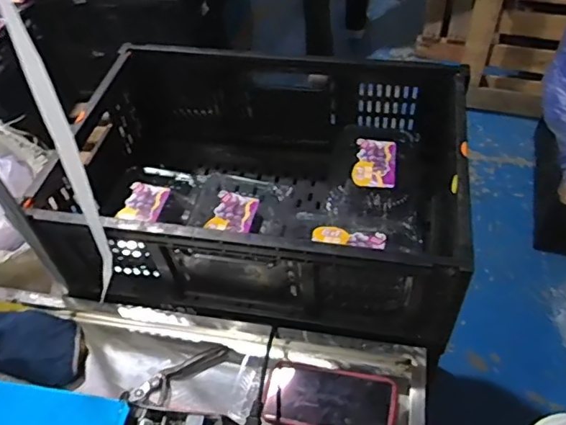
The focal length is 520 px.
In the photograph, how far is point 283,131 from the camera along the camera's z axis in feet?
3.296

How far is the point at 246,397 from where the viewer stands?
691 millimetres

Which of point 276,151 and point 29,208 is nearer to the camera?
point 29,208

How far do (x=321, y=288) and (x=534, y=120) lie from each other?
1.762 m

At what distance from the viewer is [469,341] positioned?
158.8cm

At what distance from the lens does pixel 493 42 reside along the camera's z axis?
88.05 inches

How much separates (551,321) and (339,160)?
1040 mm

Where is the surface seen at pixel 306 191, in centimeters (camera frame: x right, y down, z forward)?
(4.4, -3.9, 97.6)

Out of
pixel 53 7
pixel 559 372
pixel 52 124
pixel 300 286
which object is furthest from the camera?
pixel 53 7

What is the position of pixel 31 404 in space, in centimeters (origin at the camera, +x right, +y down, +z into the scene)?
(-25.3, 19.3, 52.8)

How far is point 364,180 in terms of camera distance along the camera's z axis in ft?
2.767

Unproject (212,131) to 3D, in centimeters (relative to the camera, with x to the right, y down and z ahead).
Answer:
(-13.9, -16.0, 102.6)

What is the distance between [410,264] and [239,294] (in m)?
0.291

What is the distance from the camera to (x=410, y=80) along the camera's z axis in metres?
0.862

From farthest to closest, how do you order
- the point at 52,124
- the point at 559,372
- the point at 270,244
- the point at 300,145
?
the point at 559,372
the point at 300,145
the point at 270,244
the point at 52,124

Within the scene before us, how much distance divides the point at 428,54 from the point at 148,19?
135.6 cm

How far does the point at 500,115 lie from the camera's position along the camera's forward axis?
2108 millimetres

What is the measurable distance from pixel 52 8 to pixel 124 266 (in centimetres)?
165.4

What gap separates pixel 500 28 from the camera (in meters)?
2.191

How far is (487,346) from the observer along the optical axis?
62.20 inches

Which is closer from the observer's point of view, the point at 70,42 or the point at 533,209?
the point at 533,209

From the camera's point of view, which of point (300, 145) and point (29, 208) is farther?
point (300, 145)

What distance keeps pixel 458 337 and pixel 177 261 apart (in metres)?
1.142
